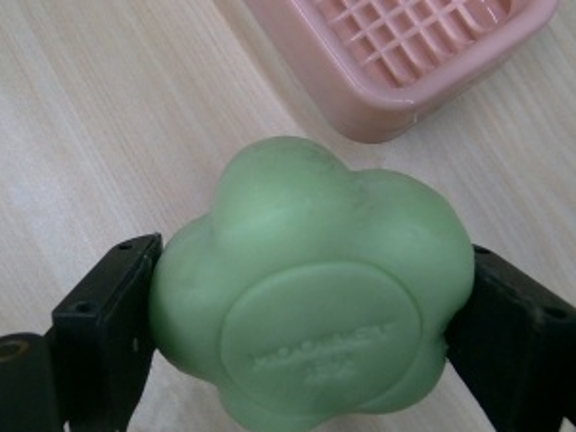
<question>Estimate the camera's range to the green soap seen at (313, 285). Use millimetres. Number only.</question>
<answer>69</answer>
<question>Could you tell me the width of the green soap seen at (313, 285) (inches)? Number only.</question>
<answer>2.3</answer>
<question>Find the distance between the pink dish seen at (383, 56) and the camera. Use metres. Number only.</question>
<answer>0.159</answer>
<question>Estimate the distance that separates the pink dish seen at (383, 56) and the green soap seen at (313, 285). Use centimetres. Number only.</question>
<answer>12.4</answer>
